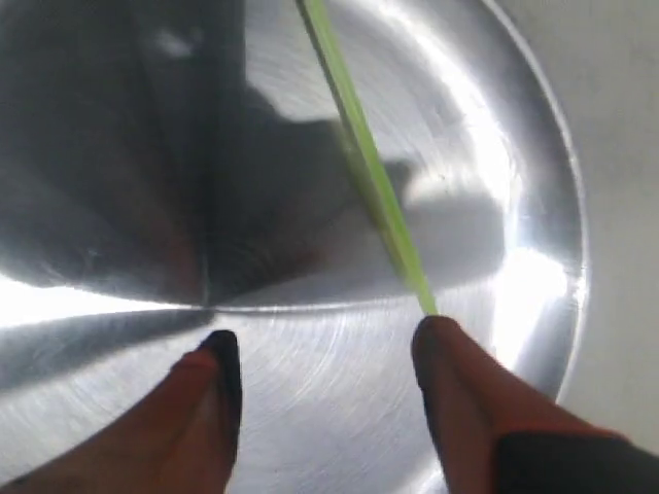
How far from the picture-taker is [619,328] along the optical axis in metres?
0.207

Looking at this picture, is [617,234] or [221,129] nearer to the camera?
[221,129]

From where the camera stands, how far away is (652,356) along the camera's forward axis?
8.41 inches

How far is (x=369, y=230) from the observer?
6.65 inches

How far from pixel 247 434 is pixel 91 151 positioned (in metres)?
0.103

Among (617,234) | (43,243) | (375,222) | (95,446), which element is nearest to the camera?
(95,446)

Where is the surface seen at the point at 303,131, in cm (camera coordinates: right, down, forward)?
(-0.8, -2.9, 15.8)

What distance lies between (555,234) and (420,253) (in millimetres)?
49

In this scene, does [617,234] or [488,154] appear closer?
[488,154]

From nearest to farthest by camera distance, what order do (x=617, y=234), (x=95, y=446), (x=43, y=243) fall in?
(x=95, y=446) → (x=43, y=243) → (x=617, y=234)

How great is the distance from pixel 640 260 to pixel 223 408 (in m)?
0.180

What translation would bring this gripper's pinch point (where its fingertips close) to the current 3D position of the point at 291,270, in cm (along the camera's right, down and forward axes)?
(-1.3, -1.9, 4.5)

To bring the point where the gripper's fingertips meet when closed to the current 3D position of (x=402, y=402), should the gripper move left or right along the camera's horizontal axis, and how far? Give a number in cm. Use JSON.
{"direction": "right", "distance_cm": 2.5}

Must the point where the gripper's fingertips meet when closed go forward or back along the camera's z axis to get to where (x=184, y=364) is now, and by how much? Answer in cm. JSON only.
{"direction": "back", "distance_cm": 2.5}

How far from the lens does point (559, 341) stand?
0.612 feet

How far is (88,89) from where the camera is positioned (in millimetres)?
143

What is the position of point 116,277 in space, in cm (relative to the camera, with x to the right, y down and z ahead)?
(-6.4, 1.6, 15.4)

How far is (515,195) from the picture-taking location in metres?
0.177

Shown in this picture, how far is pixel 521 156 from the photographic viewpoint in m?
0.174

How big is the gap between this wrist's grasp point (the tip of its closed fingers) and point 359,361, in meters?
0.059

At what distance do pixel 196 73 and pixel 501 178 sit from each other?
0.106 m

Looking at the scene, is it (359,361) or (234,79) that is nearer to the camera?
(234,79)

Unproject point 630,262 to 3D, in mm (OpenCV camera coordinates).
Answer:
(119, 15, 202)

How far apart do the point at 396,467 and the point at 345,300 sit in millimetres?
68

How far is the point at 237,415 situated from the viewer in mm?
111

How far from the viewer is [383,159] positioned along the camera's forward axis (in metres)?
0.166
